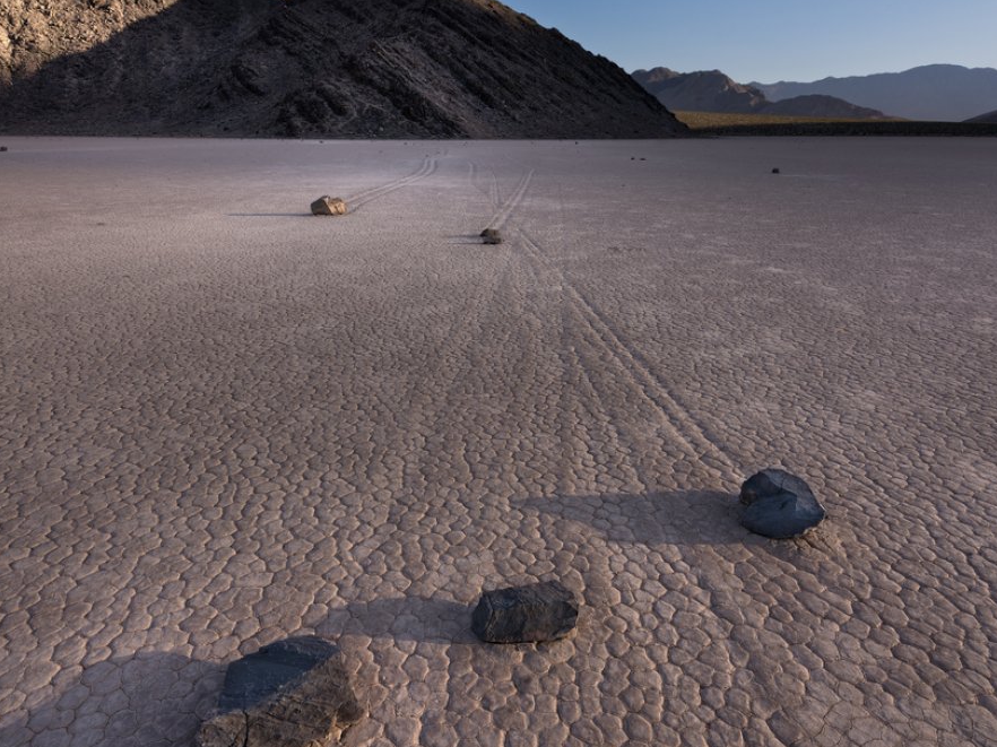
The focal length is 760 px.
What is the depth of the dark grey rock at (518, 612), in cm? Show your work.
Edge pixels: (470, 622), (579, 607)
Actual span ~ 28.3 cm
Span in the image = sqrt((579 - 470)**2 + (622 - 607)**2) = 110 px
Distance = focal length * actual span / span in the image = 760 * 28.3 / 110 = 195.5 cm
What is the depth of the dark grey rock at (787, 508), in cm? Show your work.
Edge pixels: (738, 512), (826, 512)
Actual span ~ 28.1 cm
Span in the image = 826 - 738 = 88 px
Distance = focal length * actual span / span in the image = 760 * 28.1 / 88 = 242.7 cm
